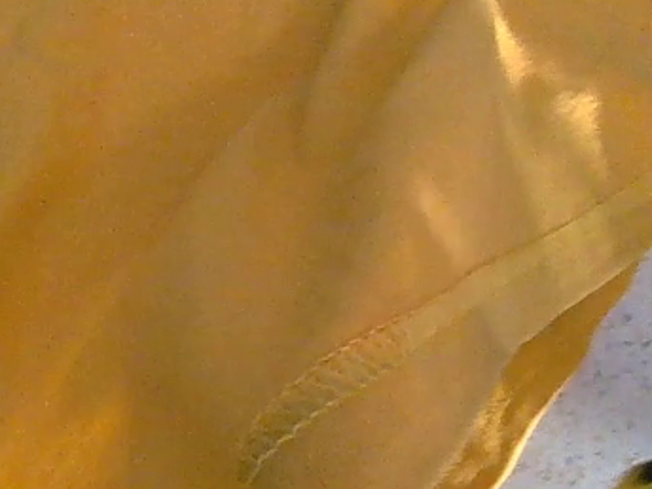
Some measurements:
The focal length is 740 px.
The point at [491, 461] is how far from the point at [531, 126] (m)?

Just about 0.123 meters.

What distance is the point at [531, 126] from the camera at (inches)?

About 11.1 inches.

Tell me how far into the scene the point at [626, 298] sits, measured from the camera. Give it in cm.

Depth: 27.4 centimeters.

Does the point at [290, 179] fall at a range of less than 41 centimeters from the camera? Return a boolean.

True

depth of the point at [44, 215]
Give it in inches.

Roughly 8.7 inches.

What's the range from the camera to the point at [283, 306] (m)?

I'd estimate 0.227 meters.

